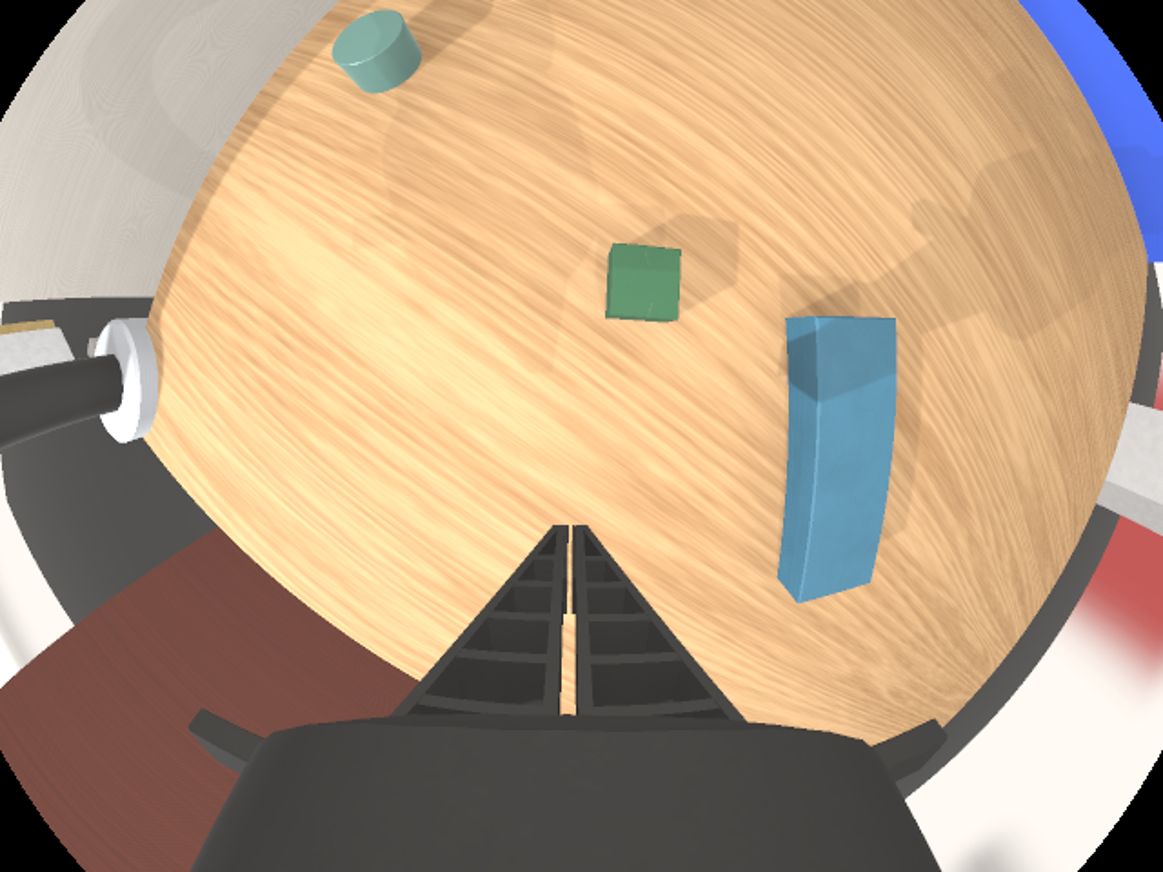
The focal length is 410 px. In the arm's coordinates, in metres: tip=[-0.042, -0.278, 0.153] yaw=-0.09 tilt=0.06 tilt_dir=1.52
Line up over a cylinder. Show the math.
Cylinder: at (378, 51)
Going straight down, the gripper lands at: (571, 471)
Offset right in the image: about -0.094 m
Offset up in the image: about 0.202 m
Image right, in the arm's axes = (cos(yaw), sin(yaw)) = (cos(-0.09), sin(-0.09)) = (0.996, -0.090)
Image up, in the arm's axes = (-sin(yaw), cos(yaw)) = (0.090, 0.996)
Move = offset right * image right + offset up * image up = -0.094 * (0.996, -0.090) + 0.202 * (0.090, 0.996) = (-0.075, 0.210) m
New position = tip + move = (-0.042, -0.278) + (-0.075, 0.210) = (-0.117, -0.068) m
Distance to move = sqrt((-0.075)^2 + 0.210^2) = 0.223 m
Lined up to begin with (within 0.02 m)? 0.223 >= 0.02, so no
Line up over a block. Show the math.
Block: at (644, 282)
Going straight down, the gripper lands at: (571, 471)
Offset right in the image: about 0.026 m
Offset up in the image: about 0.084 m
Image right, in the arm's axes = (cos(yaw), sin(yaw)) = (cos(-0.09), sin(-0.09)) = (0.996, -0.090)
Image up, in the arm's axes = (-sin(yaw), cos(yaw)) = (0.090, 0.996)
Move = offset right * image right + offset up * image up = 0.026 * (0.996, -0.090) + 0.084 * (0.090, 0.996) = (0.033, 0.081) m
New position = tip + move = (-0.042, -0.278) + (0.033, 0.081) = (-0.009, -0.197) m
Distance to move = sqrt(0.033^2 + 0.081^2) = 0.087 m
Lined up to begin with (within 0.02 m)? 0.087 >= 0.02, so no
